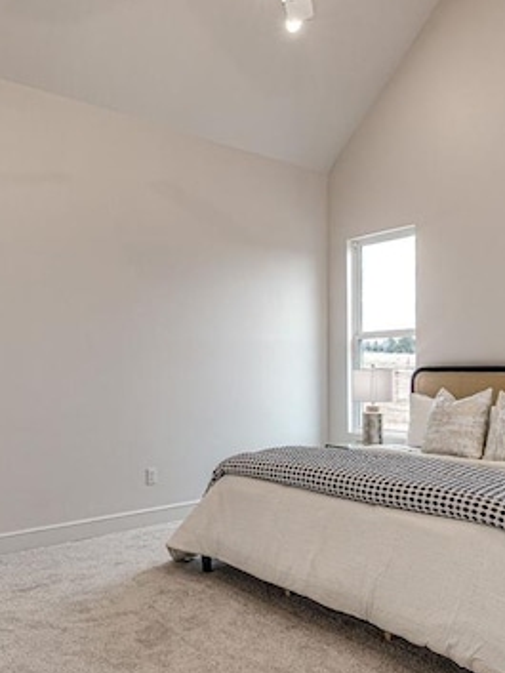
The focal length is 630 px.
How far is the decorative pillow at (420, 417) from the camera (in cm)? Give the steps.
Opposite edges: (423, 394), (410, 446)
Actual size: about 38.2 cm
Size in the image = sqrt((423 - 410)^2 + (446 - 394)^2) = 54 px
Distance = focal length * actual size / size in the image = 630 * 38.2 / 54 = 445.7 cm
